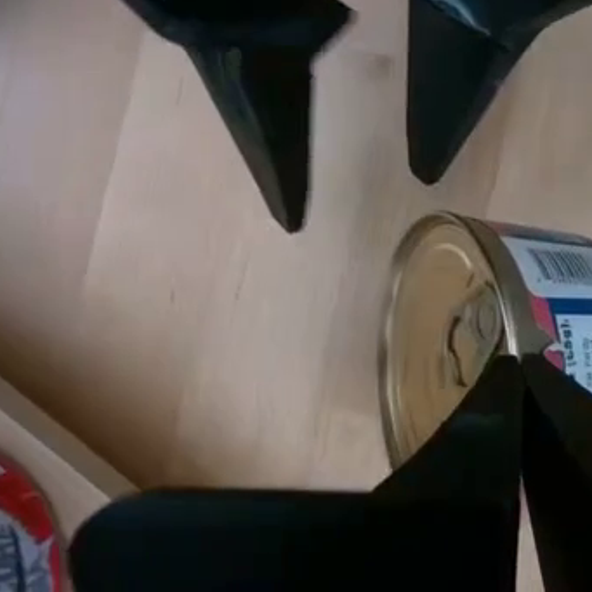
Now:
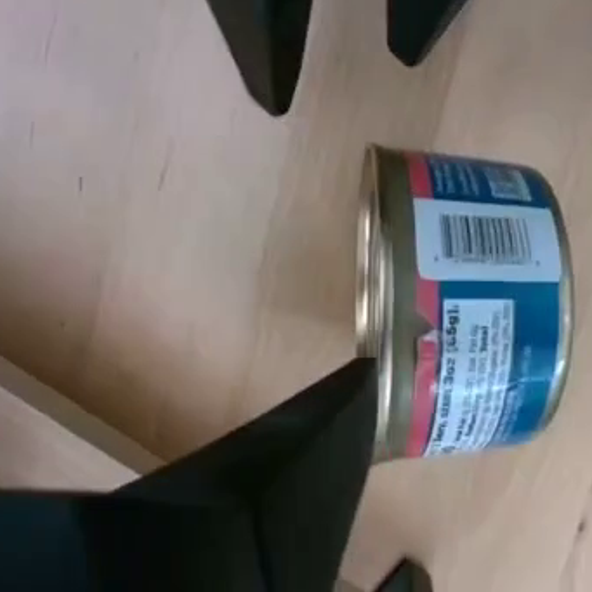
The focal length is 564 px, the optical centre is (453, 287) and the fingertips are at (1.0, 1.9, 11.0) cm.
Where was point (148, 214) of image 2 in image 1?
[226, 321]
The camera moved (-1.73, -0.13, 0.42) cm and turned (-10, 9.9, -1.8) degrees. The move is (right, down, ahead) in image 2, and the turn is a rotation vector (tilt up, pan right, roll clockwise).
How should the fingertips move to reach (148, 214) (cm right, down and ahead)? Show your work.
In image 1: (226, 321)
Lens distortion: small
Corrected for the turn = (226, 321) rotated by (10, -9.9, 1.8) degrees = (101, 211)
Shift in x = 101 - 148 = -47 px
Pixels from centre = 101 - 453 = -352 px
Depth = (focal length * move right - pixels from centre * move ahead) / shift = (564 * (-1.73) - (-352) * 0.42) / (-47) = (-975.72 - (-147.84)) / (-47) = -827.88 / (-47) = 17.6 cm
Right of the camera = (x - centre x) * depth / focal length = (148 - 453) * 17.6 / 564 = -9.5 cm
Down from the camera = (y - centre y) * depth / focal length = (214 - 287) * 17.6 / 564 = -2.3 cm
Offset = (right, down, depth) - fingertips = (-9.5, -2.3, 17.6) - (1.0, 1.9, 11.0) = (-10.5, -4.2, 6.6) cm
Would closing now pinch that exact spot? no
